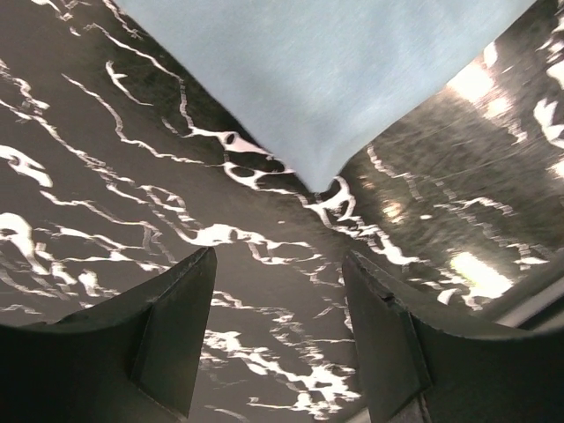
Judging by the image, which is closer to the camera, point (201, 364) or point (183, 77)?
point (183, 77)

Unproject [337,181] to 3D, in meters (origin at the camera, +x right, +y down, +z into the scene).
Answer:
(0.031, -0.019, 0.195)

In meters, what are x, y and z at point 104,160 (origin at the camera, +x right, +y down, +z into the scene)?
(-0.104, -0.031, 0.198)

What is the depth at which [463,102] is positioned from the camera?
171mm

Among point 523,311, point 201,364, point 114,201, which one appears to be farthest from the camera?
point 201,364

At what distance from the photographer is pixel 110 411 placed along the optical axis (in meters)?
0.07

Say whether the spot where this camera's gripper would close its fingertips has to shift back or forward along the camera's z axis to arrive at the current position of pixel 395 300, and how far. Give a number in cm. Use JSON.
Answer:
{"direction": "back", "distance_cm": 5.9}

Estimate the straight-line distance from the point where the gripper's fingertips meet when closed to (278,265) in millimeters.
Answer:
78

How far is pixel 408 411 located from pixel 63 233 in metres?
0.23

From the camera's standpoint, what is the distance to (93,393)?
0.06m

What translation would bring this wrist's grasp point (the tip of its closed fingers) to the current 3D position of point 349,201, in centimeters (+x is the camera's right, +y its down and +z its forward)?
(4.0, -2.7, 5.1)

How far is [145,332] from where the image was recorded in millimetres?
78

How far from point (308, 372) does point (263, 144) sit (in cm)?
19.8

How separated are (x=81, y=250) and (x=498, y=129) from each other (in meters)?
0.26

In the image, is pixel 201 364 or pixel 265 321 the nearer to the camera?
pixel 265 321

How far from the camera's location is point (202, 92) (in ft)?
0.58

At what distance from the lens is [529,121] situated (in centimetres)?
17.3

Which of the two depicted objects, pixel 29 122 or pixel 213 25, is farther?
pixel 29 122

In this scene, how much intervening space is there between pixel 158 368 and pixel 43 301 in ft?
0.74

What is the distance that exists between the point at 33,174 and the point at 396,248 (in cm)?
22.5

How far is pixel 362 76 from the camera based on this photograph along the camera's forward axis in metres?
0.14

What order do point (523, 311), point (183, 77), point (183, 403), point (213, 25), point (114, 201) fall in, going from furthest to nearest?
point (523, 311)
point (114, 201)
point (183, 77)
point (213, 25)
point (183, 403)

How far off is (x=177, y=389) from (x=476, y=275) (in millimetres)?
197

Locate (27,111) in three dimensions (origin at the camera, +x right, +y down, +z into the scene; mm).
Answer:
(-140, -57, 187)

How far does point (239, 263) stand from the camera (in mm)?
227

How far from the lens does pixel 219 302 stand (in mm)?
244

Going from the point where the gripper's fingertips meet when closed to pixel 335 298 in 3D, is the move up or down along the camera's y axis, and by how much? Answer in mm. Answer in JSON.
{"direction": "down", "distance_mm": 38}
